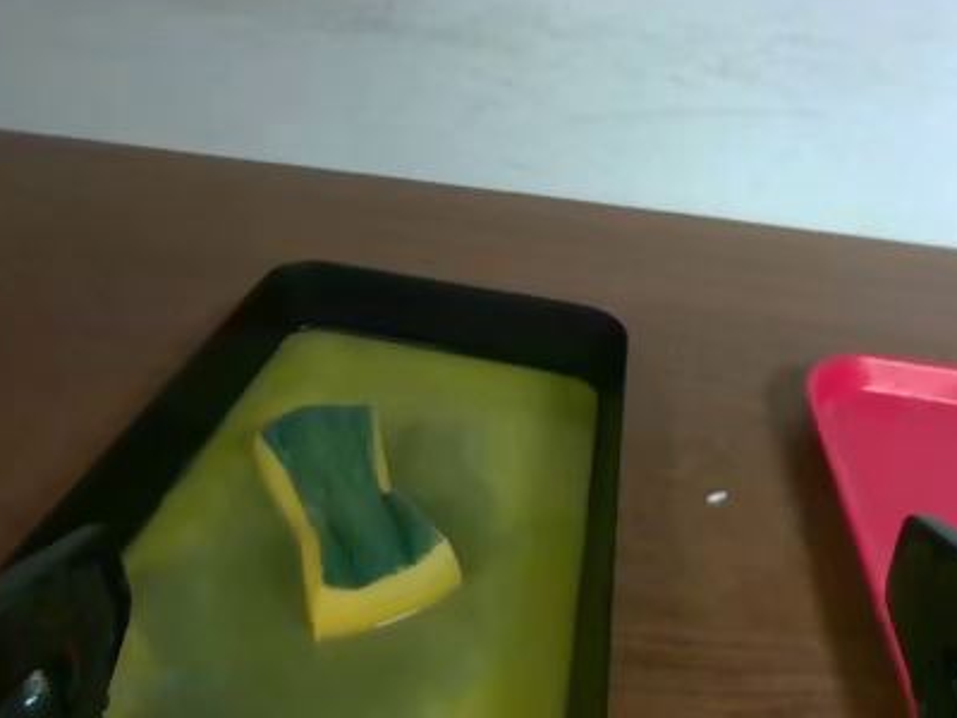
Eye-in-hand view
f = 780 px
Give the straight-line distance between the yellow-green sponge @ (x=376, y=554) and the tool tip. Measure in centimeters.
Roughly 18.7 centimeters.

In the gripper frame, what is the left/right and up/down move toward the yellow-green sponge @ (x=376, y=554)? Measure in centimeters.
Left by 4.7 centimeters, down by 12.8 centimeters.

